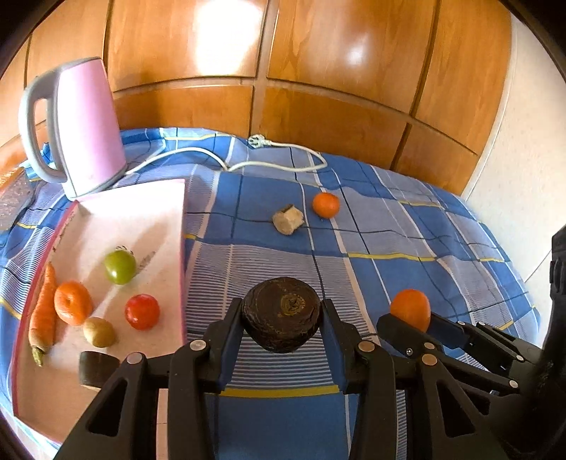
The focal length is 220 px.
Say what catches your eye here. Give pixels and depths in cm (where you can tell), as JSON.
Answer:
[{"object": "red tomato", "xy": [142, 311], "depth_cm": 13.7}, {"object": "potato", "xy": [99, 332]}, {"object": "beige chunk", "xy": [288, 219], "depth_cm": 25.5}, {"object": "pink tray", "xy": [156, 209], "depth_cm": 24.9}, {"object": "pink kettle", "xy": [83, 131]}, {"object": "green tomato", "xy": [120, 266], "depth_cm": 15.7}]

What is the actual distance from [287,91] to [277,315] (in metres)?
0.464

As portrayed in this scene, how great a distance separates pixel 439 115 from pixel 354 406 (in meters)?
0.678

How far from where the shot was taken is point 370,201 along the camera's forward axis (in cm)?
36.7

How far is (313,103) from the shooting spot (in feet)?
1.329

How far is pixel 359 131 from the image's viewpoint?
45.8cm

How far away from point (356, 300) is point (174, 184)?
0.258 metres

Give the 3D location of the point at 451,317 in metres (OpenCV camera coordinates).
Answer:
(0.212, 0.089, 0.199)

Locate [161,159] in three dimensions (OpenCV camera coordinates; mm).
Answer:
(-230, -167, 348)

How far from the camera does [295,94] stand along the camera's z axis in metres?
0.389

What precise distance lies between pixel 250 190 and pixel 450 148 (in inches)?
25.22

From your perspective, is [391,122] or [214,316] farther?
[391,122]

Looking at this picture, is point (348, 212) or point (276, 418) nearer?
point (276, 418)

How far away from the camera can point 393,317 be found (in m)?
0.130

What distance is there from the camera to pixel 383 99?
0.393 metres

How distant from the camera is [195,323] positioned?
16.4 cm

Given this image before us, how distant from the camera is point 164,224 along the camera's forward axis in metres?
0.234
